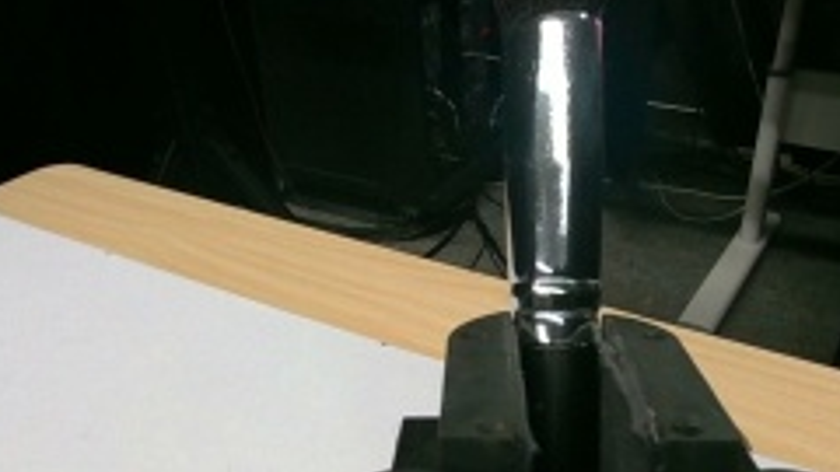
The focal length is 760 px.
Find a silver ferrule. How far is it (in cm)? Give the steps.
Position in the image: (551, 43)
Edges: (554, 15), (554, 344)
Span in pixels = 344 - 15 = 329 px
True span ≈ 3.7 cm
Distance from the camera = focal length × true span / span in pixels = 760 × 3.7 / 329 = 8.5 cm
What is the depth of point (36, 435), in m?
0.323
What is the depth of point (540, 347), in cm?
8.8
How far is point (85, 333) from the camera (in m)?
0.382
